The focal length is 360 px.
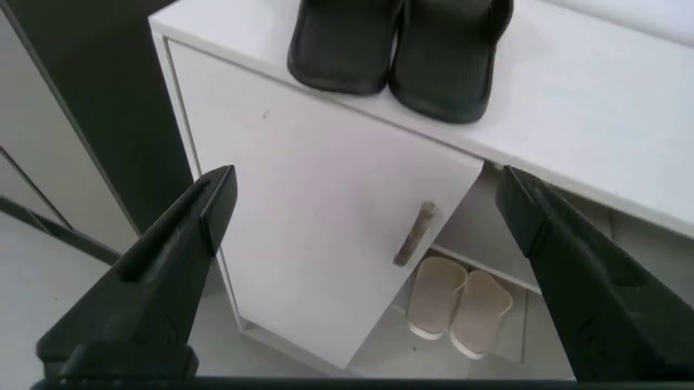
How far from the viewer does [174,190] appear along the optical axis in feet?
2.40

